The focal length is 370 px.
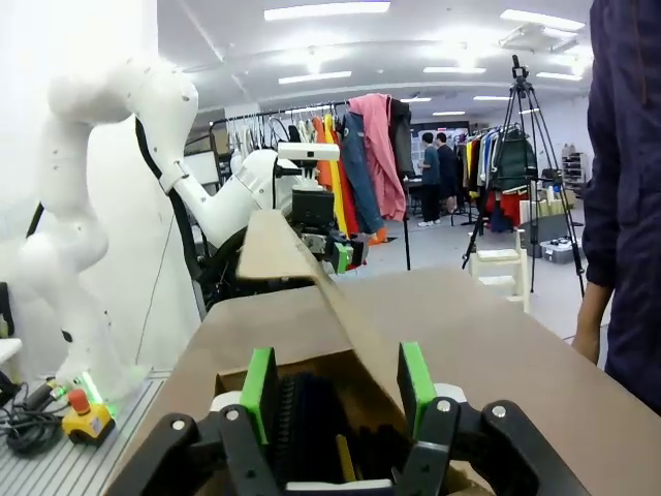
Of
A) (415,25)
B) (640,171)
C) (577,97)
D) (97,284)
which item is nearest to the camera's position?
(640,171)

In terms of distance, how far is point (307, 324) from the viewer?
67.8 cm

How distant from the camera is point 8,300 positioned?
1399 mm

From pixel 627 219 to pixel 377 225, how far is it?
148.2cm

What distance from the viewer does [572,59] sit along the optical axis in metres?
4.316

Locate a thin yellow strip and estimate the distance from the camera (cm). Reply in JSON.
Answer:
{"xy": [345, 457], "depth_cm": 29.6}

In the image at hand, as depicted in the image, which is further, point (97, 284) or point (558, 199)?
point (558, 199)

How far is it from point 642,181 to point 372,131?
1669mm

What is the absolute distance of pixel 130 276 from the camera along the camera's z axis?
1553mm

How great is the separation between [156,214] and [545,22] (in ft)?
13.773

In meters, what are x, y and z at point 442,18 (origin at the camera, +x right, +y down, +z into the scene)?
(1.140, -2.429, 3.199)

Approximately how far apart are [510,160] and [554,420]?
3.751 metres

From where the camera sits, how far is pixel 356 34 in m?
3.566

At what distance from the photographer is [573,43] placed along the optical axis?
367.3 centimetres

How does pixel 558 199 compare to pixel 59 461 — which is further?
pixel 558 199

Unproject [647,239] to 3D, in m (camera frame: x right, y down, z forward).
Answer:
(0.380, -0.018, 0.336)

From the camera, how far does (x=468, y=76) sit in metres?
5.355

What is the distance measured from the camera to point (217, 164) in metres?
1.278
